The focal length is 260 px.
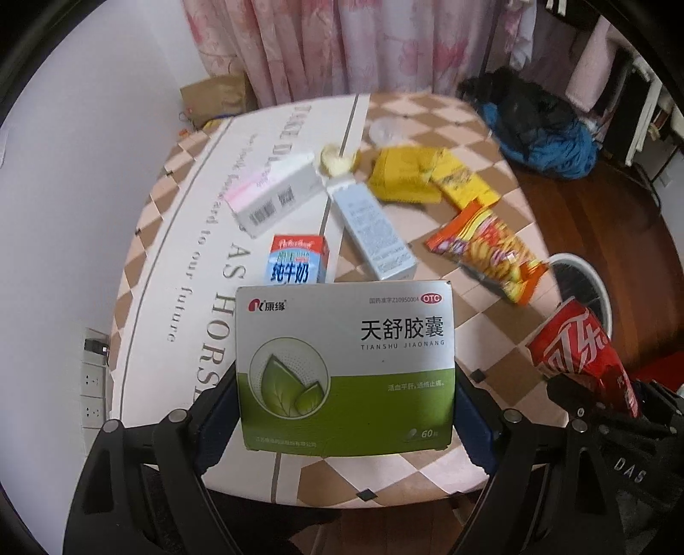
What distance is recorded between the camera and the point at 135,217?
621mm

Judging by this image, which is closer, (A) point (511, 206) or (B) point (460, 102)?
(A) point (511, 206)

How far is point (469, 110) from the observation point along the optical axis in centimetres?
33.4

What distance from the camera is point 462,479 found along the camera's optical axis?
0.17 metres

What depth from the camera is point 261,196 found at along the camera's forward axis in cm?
24.0

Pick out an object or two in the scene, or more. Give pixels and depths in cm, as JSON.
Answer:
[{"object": "long pale blue box", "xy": [376, 231], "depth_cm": 22.3}, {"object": "crumpled yellow packet", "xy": [398, 175], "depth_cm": 23.6}, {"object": "checked tablecloth", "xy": [491, 336], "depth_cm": 21.3}, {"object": "orange snack wrapper", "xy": [492, 252], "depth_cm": 22.0}, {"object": "flat yellow packet", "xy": [464, 184], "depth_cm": 26.0}]

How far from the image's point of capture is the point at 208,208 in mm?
299

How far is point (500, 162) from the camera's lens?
0.937ft

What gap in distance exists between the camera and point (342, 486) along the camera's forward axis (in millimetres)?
181

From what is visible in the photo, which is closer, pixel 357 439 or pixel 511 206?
pixel 357 439

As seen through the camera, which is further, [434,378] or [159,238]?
[159,238]

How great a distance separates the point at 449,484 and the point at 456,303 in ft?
0.56

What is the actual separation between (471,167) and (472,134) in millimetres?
83

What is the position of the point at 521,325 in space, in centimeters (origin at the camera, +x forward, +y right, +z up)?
(21.2, 17.3, -3.5)

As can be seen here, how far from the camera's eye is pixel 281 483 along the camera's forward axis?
18.5 centimetres

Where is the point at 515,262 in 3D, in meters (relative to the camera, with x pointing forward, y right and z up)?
(0.213, 0.164, 0.026)

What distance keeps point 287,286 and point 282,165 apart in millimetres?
204

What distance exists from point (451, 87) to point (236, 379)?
4.277 feet
